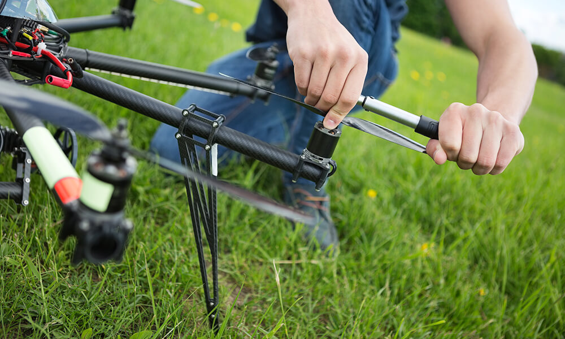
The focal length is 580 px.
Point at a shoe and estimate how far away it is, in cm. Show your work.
Location: (315, 210)
Edges: (296, 184), (335, 248)
Span in pixels = √((335 − 296)² + (248 − 184)²) = 75 px
Actual span ≈ 14.1 cm
Depth = focal length × actual span ÷ span in pixels = 580 × 14.1 ÷ 75 = 109.0 cm
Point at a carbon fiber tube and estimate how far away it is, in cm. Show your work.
Location: (195, 124)
Edges: (76, 78), (320, 175)
Span in pixels = √((320 − 76)² + (175 − 78)²) = 263 px
Actual span ≈ 29.8 cm
Depth = focal length × actual span ÷ span in pixels = 580 × 29.8 ÷ 263 = 65.7 cm
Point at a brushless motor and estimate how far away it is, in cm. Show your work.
Location: (320, 153)
Edges: (316, 190), (327, 129)
Span in pixels = √((327 − 316)² + (190 − 129)²) = 62 px
Actual span ≈ 7.1 cm
Depth = focal length × actual span ÷ span in pixels = 580 × 7.1 ÷ 62 = 66.4 cm
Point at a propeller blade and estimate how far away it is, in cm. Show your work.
Location: (353, 122)
Edges: (221, 74), (425, 149)
Span in pixels = √((425 − 221)² + (149 − 74)²) = 217 px
Actual span ≈ 25.4 cm
Depth = focal length × actual span ÷ span in pixels = 580 × 25.4 ÷ 217 = 67.9 cm
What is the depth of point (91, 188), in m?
0.448
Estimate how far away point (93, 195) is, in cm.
45.0
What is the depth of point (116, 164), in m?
0.440
